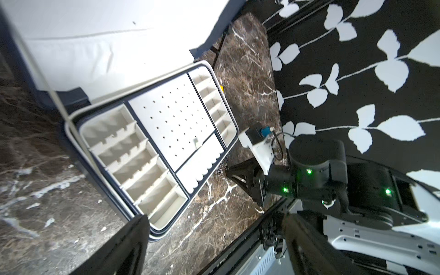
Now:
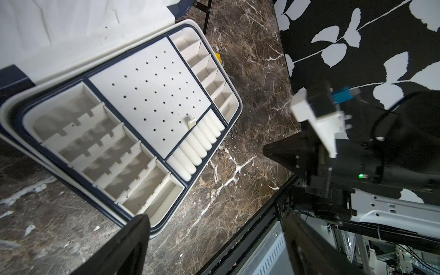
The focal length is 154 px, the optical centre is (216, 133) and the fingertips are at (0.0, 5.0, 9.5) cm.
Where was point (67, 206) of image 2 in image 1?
[83, 205]
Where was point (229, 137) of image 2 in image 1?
[226, 159]
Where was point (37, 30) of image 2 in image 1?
[102, 65]
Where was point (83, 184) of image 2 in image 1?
[113, 185]
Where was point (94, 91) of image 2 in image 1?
[130, 111]
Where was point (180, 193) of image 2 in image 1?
[183, 203]
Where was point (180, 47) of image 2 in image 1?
[195, 81]
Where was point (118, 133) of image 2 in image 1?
[142, 146]
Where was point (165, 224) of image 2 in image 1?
[168, 230]
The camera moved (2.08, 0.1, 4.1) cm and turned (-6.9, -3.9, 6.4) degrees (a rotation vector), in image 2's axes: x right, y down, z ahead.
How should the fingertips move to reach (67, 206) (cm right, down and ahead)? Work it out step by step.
In image 1: (83, 205)
Lens distortion: small
With the camera's turn undone = (83, 205) rotated by (6.9, 3.9, -6.4) degrees = (113, 193)
Disparity in x = 113 - 67 = 46 px
Pixels from centre = 113 - 216 = -103 px
Depth = (focal length · move right - pixels from centre · move ahead) / disparity = (154 · 2.08 - (-103) · 4.1) / 46 = (320.32 - (-422.3)) / 46 = 742.62 / 46 = 16.1 cm
Right of the camera ≈ -15.5 cm
Down from the camera ≈ 7.2 cm
Offset = (right, down, depth) - fingertips = (-15.5, 7.2, 16.1) - (0.0, 5.0, 9.5) = (-15.5, 2.2, 6.6) cm
Between the fingers? no
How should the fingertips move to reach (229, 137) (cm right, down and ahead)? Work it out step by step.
In image 1: (226, 159)
Lens distortion: small
With the camera's turn undone = (226, 159) rotated by (6.9, 3.9, -6.4) degrees = (238, 139)
Disparity in x = 238 - 229 = 9 px, too small to triangulate
Depth ≈ 34.7 cm
Right of the camera ≈ 3.1 cm
Down from the camera ≈ 0.8 cm
Offset = (right, down, depth) - fingertips = (3.1, 0.8, 34.7) - (0.0, 5.0, 9.5) = (3.1, -4.2, 25.2) cm
Between the fingers? no
